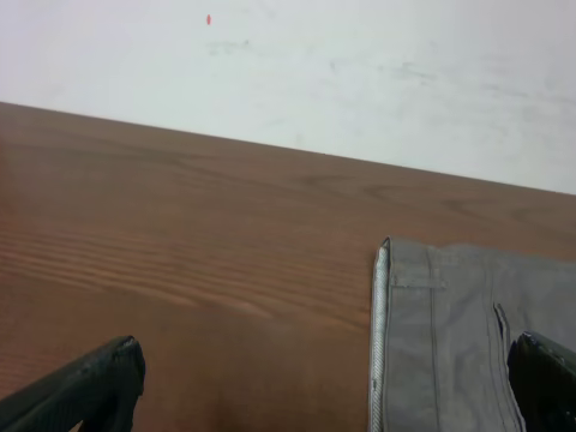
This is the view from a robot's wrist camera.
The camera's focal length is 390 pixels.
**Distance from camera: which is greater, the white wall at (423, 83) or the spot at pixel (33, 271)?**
As for the white wall at (423, 83) and the spot at pixel (33, 271), the farther away is the white wall at (423, 83).

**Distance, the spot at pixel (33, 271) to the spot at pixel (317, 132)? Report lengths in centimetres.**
The spot at pixel (317, 132) lies at a distance from the spot at pixel (33, 271) of about 40.0 centimetres.

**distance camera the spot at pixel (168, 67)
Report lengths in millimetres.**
The distance between the lens and the spot at pixel (168, 67) is 581 millimetres.

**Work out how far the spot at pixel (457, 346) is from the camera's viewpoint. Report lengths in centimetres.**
The spot at pixel (457, 346) is at a depth of 30.9 centimetres.

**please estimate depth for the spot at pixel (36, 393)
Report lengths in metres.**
In camera coordinates, the spot at pixel (36, 393) has a depth of 0.069 metres.

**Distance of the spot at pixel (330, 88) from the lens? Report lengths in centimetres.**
From where the picture was taken, the spot at pixel (330, 88) is about 56.0 centimetres away.

